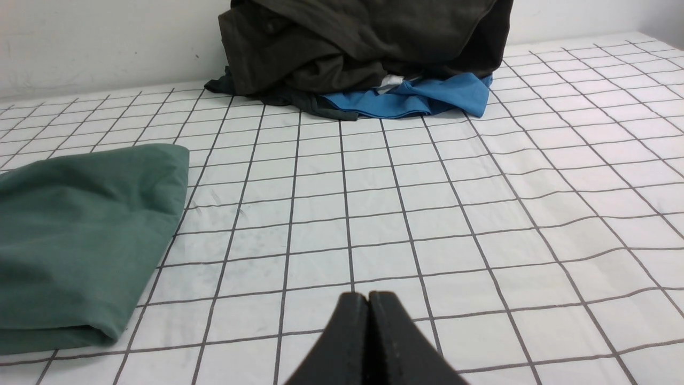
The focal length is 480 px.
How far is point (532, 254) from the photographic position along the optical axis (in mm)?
348

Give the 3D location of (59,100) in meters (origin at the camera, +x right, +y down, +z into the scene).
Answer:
(-0.442, -0.153, 0.737)

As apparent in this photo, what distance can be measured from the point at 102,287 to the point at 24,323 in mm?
47

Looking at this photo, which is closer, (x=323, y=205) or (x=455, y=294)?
(x=455, y=294)

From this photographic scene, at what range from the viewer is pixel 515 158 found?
0.462 metres

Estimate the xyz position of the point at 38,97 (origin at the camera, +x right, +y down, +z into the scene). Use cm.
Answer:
(-48.8, -16.2, 75.6)

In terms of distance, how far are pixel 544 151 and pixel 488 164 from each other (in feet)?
0.196

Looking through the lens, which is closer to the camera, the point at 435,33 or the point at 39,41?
the point at 435,33

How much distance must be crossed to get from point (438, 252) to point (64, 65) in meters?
0.676

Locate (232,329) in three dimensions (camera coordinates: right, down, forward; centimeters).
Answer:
(-7.8, 8.3, 31.6)

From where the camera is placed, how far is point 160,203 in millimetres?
417

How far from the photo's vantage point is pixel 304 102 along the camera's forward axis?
606 mm

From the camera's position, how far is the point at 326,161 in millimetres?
494

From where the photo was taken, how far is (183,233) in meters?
0.409

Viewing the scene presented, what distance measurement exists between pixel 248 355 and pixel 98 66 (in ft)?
2.065

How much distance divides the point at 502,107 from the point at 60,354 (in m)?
0.483

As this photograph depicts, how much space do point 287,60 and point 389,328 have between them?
555 millimetres

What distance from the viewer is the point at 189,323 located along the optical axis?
12.75 inches

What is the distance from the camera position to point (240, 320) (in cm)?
32.1

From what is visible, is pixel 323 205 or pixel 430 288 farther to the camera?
pixel 323 205

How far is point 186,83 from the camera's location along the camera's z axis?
74.5cm

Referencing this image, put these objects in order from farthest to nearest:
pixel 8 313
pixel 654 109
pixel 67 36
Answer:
pixel 67 36 → pixel 654 109 → pixel 8 313

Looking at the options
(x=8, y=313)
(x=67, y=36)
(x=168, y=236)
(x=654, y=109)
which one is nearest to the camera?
(x=8, y=313)
